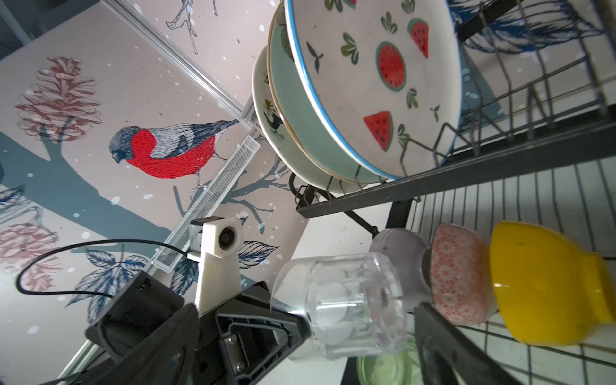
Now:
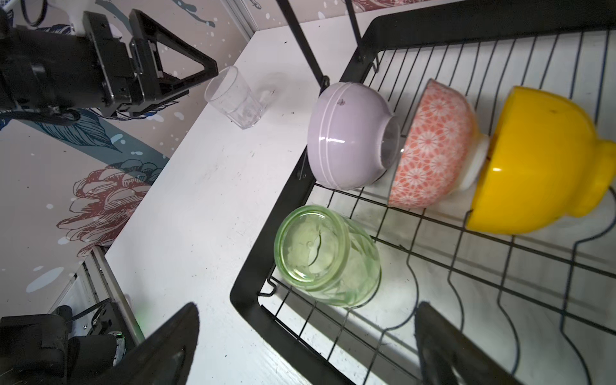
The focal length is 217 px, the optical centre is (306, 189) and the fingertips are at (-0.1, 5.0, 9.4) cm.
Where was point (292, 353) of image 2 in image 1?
out of view
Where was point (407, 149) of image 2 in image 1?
[434, 279]
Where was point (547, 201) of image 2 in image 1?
[551, 311]
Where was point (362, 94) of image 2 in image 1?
[402, 236]
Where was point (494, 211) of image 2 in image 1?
[519, 323]
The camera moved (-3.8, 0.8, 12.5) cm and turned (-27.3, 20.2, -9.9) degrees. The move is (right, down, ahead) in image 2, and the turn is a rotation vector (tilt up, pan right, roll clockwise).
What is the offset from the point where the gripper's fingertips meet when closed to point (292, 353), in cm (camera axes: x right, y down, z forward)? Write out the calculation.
In image 1: out of view, so can't triangulate
Estimated depth ≈ 20.1 cm
Right of the camera ≈ -1.3 cm
Down from the camera ≈ 14.3 cm
From the fingertips = (right, down, depth) − fingertips = (-1.3, 14.3, 20.1) − (-0.1, 5.0, 9.4) = (-1.2, 9.3, 10.7) cm
Between the fingers? no
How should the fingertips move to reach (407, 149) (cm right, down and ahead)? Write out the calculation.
In image 1: (434, 279)
Lens distortion: small
Without the rotation = (434, 279) rotated by (27.3, -20.2, 9.9) degrees = (333, 177)
Disparity in x = 333 − 407 = -74 px
Pixels from centre = 333 − 306 = 27 px
Depth = (focal length × move right − pixels from centre × move ahead) / disparity = (217 × (-3.8) − 27 × 12.5) / (-74) = (-824.6 − 337.5) / (-74) = -1162.1 / (-74) = 15.7 cm
Right of the camera ≈ 7.3 cm
Down from the camera ≈ -2.7 cm
From the fingertips = (right, down, depth) − fingertips = (7.3, -2.7, 15.7) − (-0.1, 5.0, 9.4) = (7.4, -7.7, 6.3) cm
Between the fingers? no
